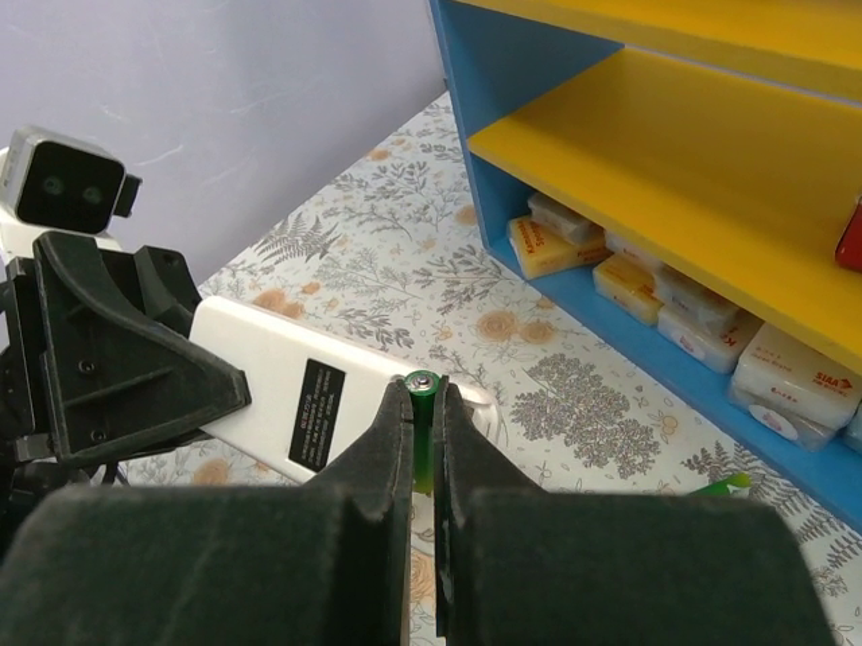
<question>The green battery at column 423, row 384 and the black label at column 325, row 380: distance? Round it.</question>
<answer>roughly 5 centimeters</answer>
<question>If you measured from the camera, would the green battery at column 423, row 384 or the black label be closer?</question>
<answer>the green battery</answer>
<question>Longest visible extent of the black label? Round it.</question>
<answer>roughly 4 centimeters</answer>
